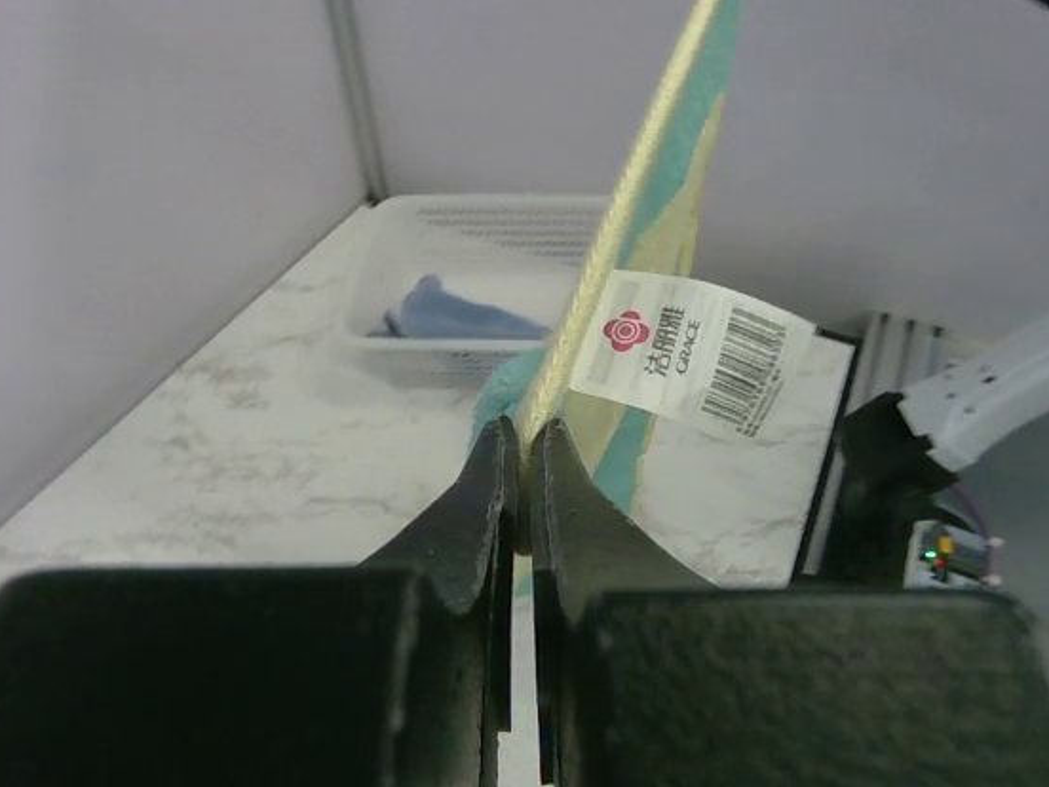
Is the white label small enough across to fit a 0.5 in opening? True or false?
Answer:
false
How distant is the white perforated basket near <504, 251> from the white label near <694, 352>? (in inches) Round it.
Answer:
33 in
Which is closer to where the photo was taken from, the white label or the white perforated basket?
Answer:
the white label
